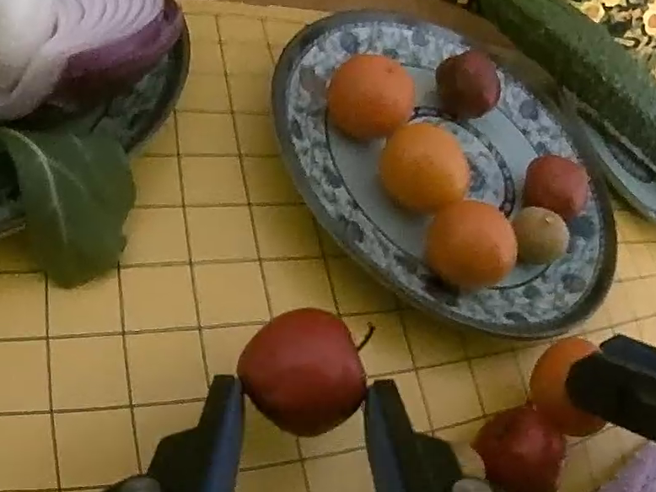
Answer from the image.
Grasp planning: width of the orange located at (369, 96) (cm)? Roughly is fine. 3 cm
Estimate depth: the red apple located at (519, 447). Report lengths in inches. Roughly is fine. 6 in or so.
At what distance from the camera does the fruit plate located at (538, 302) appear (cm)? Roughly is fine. Around 19 cm.
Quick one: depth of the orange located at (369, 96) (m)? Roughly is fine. It's 0.18 m away.
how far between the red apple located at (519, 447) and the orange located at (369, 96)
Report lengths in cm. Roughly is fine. 13 cm or so.
